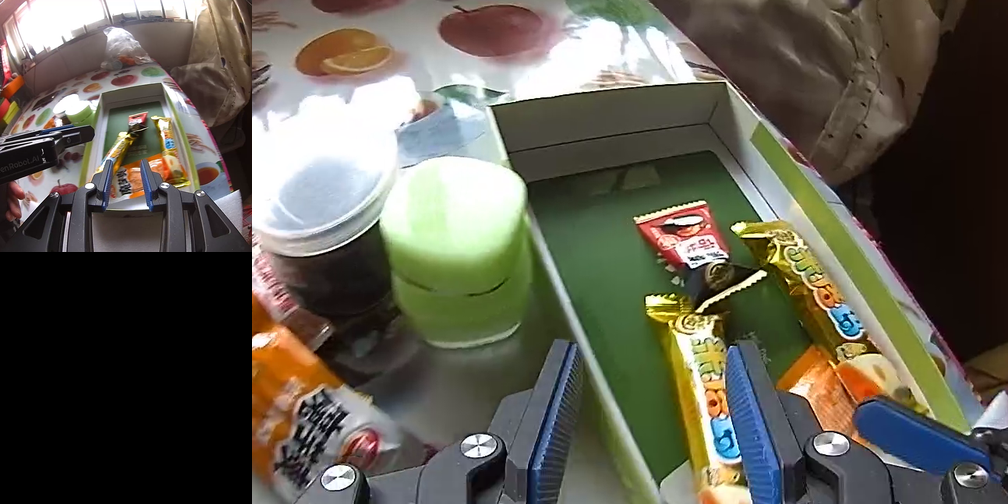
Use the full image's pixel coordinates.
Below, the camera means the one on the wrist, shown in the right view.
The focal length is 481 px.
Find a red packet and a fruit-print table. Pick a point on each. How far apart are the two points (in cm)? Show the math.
Red packet: at (683, 240), depth ~ 23.0 cm
Fruit-print table: at (356, 52), depth ~ 28.0 cm
Offset in the image plane ~ 26.2 cm
Depth offset = 28.0 - 23.0 = 5.0 cm
Distance = sqrt(offset in the image plane**2 + depth offset**2) = sqrt(26.2**2 + 5.0**2) = 26.7 cm
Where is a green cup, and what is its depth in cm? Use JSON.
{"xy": [456, 270], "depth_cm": 14.2}
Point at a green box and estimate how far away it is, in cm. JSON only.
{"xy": [816, 191], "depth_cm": 24.2}
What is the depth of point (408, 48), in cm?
29.4
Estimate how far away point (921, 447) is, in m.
0.132
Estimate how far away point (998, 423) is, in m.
0.204
